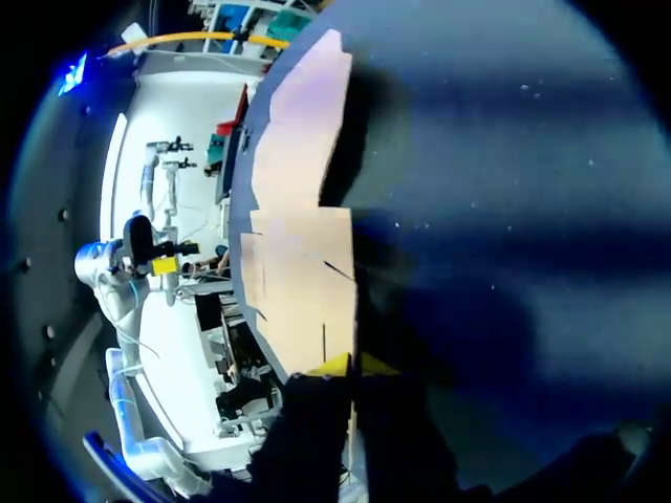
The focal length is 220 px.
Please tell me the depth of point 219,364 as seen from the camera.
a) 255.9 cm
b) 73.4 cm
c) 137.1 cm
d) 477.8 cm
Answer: a
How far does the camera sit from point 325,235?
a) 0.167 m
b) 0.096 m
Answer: a
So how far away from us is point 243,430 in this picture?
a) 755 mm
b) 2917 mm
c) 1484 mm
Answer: b
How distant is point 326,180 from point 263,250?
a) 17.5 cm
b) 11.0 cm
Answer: a
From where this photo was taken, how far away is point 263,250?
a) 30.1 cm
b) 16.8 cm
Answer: a
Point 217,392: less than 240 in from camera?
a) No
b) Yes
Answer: b
